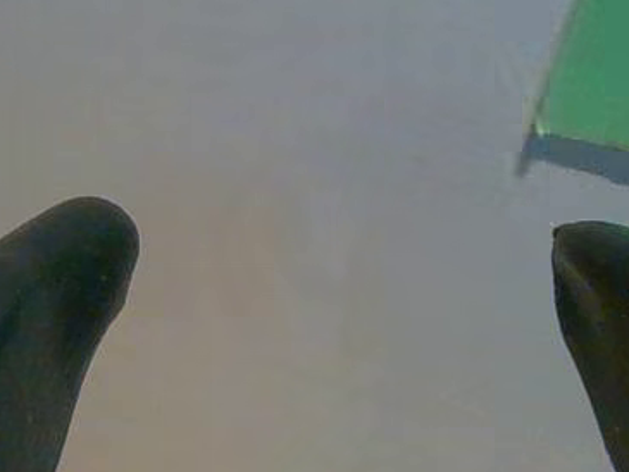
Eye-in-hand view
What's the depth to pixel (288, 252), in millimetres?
345 mm
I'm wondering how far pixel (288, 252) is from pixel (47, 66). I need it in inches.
5.5 in
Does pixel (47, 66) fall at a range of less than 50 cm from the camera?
yep
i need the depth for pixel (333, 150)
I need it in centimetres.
28.9 cm
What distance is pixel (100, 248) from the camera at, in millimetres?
91 mm
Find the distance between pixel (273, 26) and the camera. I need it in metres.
0.251 m
